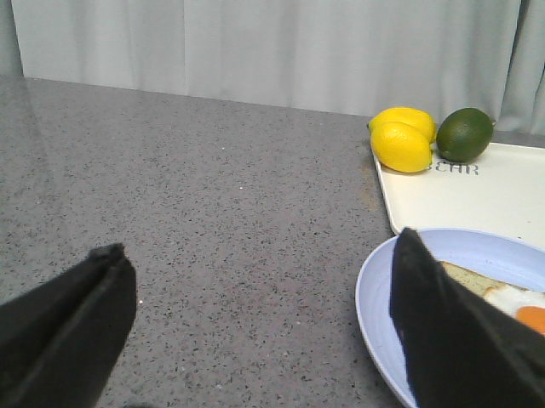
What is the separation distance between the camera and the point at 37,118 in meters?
0.607

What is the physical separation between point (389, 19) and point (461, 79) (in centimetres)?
15.6

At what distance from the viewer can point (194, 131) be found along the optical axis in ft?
2.000

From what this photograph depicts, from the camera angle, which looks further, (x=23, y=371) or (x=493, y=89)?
(x=493, y=89)

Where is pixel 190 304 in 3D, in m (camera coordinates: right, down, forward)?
(-0.066, 0.095, 0.331)

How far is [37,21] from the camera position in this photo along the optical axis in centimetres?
68.6

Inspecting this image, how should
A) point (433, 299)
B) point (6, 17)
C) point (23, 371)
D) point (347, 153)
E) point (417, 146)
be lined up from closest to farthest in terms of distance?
point (23, 371)
point (433, 299)
point (417, 146)
point (347, 153)
point (6, 17)

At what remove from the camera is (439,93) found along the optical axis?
0.694 metres

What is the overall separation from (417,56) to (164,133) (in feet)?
1.337

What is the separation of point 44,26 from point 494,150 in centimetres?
73.2

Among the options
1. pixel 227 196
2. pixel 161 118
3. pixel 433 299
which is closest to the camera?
pixel 433 299

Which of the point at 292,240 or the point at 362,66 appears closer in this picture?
the point at 292,240

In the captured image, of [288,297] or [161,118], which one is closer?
[288,297]

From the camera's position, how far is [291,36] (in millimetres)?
663

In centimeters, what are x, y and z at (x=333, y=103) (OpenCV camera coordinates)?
(10.3, -14.1, 71.7)

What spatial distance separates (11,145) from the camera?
1.747 feet

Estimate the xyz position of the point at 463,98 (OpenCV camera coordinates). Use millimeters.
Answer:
(314, -144, 693)

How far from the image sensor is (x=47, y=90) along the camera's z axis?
705mm

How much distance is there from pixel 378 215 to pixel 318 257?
0.104 metres

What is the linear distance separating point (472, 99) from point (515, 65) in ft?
0.253

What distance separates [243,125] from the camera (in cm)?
64.4

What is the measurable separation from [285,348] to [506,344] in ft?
0.830

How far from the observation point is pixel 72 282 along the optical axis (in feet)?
0.261
